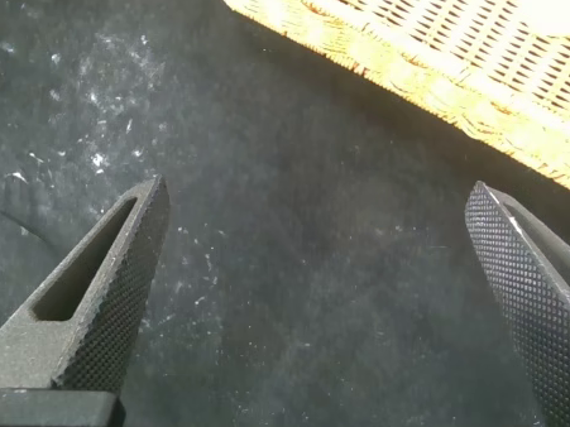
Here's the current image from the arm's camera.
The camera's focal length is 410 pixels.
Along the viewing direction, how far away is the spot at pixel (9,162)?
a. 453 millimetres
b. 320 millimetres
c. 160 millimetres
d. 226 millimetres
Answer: b
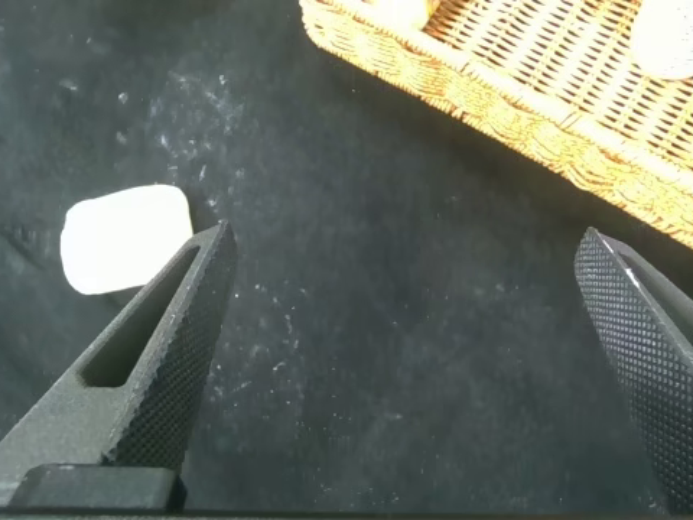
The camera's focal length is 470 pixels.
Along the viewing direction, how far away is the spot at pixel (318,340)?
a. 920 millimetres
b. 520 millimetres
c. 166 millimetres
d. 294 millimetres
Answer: d
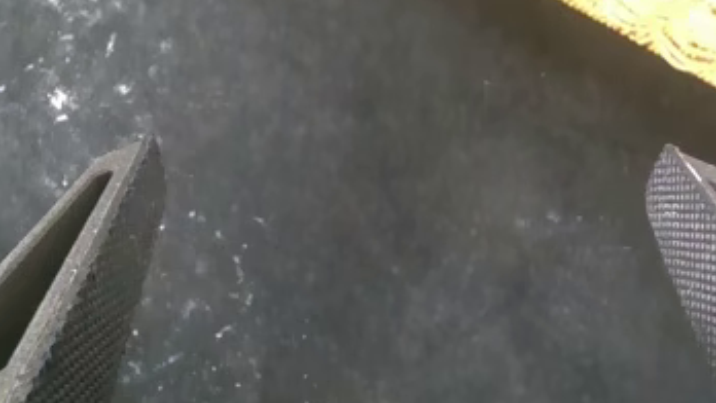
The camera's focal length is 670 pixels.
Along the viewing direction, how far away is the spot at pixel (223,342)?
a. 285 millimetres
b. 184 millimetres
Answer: a
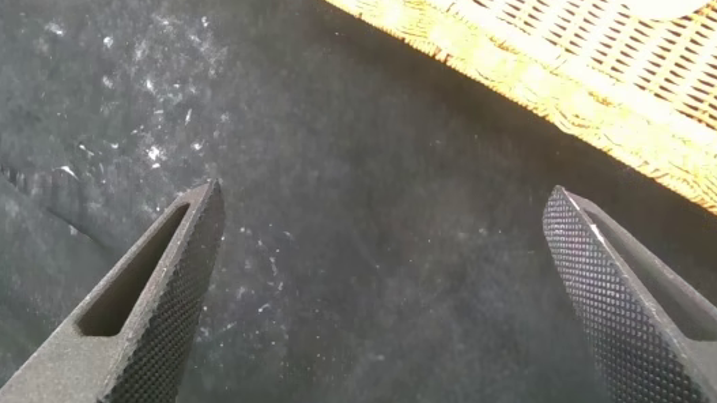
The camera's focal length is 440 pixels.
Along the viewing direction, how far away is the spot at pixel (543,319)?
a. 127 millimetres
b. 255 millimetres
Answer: b
